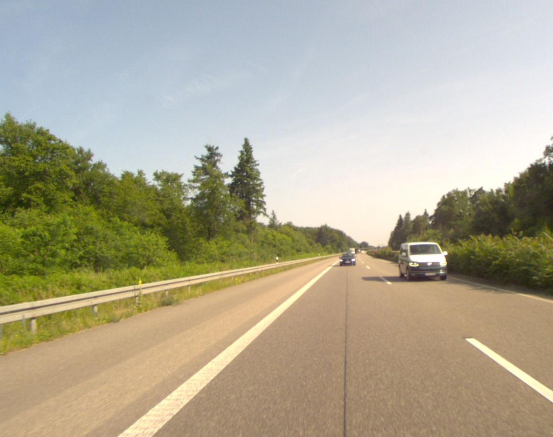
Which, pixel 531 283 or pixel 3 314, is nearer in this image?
pixel 3 314

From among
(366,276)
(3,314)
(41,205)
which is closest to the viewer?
(3,314)

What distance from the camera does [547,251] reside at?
12.2 meters

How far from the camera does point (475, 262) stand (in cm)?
1798

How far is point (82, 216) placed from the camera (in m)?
37.0

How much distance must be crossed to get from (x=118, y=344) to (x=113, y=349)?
1.47 ft

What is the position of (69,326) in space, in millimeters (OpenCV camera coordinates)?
(-4586, 2525, 10021)

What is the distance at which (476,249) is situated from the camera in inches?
729

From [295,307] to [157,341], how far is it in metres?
4.84

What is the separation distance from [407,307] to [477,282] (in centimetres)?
848

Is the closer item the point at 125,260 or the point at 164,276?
the point at 164,276

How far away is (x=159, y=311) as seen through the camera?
1312cm

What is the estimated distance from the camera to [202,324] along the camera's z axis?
33.4 ft

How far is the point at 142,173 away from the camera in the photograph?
84.3 m

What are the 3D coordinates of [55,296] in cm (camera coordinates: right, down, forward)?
(-559, 210, 1155)

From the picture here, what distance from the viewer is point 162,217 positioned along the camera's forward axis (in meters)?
62.7

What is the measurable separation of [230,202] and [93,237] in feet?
77.1

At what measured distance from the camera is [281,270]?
34.5 meters

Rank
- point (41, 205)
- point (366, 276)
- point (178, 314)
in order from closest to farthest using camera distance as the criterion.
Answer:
point (178, 314), point (366, 276), point (41, 205)

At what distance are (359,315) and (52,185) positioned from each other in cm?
5083

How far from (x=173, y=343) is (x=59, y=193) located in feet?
164

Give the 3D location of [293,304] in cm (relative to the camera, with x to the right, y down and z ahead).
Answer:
(68, 284, 1310)

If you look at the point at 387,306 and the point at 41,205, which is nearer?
the point at 387,306
